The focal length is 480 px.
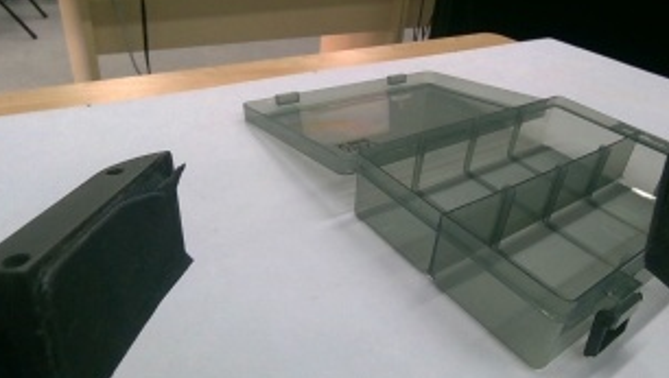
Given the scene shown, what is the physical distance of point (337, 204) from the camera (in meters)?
0.283

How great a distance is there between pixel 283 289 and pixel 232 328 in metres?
0.030

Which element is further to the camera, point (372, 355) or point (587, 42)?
point (587, 42)

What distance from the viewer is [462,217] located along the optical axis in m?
0.223

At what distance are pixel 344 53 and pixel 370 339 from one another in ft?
1.407

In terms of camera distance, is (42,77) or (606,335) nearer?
(606,335)

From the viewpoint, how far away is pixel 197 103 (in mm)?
387

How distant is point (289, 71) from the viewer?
19.56 inches

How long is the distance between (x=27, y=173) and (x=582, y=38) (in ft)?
3.094

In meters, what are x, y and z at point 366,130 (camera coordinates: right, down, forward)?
(0.025, -0.046, 0.365)

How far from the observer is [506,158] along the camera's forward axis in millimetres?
342

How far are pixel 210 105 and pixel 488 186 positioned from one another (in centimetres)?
22.4

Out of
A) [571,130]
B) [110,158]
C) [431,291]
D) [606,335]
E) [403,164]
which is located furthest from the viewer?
[571,130]

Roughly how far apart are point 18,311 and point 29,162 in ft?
0.942

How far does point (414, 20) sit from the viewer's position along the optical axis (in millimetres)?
1843

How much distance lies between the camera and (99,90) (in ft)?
1.395

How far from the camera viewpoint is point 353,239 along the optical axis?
258 mm

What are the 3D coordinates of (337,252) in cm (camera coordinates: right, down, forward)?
(0.2, 3.2, 24.8)

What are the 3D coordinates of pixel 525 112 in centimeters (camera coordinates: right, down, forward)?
(14.1, -5.6, 33.9)

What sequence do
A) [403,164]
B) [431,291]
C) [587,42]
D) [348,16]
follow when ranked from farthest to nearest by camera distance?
[348,16] > [587,42] > [403,164] > [431,291]

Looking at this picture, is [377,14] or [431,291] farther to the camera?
[377,14]

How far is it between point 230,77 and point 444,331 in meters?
0.345

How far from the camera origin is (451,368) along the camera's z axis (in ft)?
0.637
